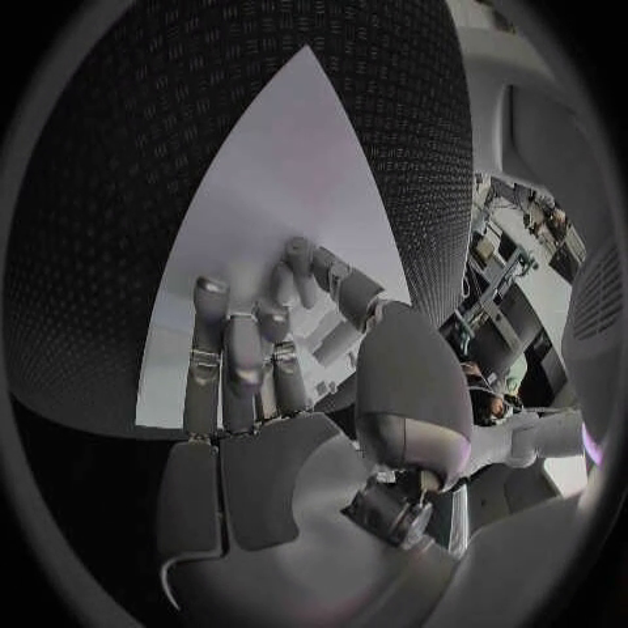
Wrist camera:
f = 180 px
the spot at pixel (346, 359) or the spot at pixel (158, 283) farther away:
the spot at pixel (346, 359)
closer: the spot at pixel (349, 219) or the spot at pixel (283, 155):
the spot at pixel (283, 155)
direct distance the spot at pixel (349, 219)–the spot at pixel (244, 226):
0.076 meters
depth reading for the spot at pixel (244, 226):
0.096 meters
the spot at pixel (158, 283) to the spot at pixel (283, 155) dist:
0.103 meters
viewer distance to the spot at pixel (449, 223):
0.184 meters
